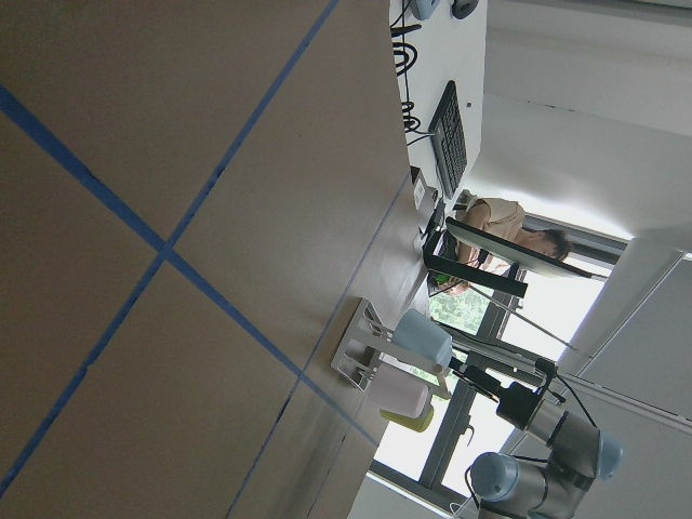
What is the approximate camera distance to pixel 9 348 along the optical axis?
0.31m

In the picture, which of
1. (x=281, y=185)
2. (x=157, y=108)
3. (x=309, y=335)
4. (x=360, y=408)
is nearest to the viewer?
(x=157, y=108)

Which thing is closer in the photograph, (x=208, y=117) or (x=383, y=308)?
(x=208, y=117)

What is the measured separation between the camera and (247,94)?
1.401 feet

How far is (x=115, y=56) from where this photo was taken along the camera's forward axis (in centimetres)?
30.7

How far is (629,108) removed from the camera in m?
2.16

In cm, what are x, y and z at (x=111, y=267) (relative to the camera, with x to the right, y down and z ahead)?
(-16.7, 0.4, 35.8)

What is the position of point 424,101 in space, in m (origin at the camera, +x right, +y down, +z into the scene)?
(0.176, -0.365, 1.136)

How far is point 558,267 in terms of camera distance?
1039 mm

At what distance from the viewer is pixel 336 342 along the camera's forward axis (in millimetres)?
836

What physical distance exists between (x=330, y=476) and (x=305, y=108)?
828 millimetres

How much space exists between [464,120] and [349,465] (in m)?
1.01

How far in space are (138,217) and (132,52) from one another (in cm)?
11.2

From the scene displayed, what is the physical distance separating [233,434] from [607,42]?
7.523 feet

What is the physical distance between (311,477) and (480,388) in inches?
14.27

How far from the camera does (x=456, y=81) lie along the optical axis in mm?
1292

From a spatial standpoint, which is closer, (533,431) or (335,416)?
(533,431)

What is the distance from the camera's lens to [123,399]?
41.4cm

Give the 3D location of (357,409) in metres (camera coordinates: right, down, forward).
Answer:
(0.024, 0.319, 1.092)

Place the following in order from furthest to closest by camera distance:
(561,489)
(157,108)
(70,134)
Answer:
(561,489), (157,108), (70,134)

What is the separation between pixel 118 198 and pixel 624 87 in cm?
238.0

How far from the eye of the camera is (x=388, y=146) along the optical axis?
0.76m
